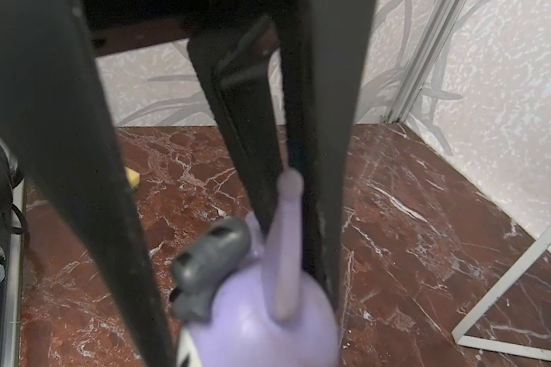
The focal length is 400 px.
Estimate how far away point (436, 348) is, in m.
0.421
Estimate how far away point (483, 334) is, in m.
0.445
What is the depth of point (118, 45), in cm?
10.5
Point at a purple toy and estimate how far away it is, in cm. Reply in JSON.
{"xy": [260, 350], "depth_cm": 6.6}
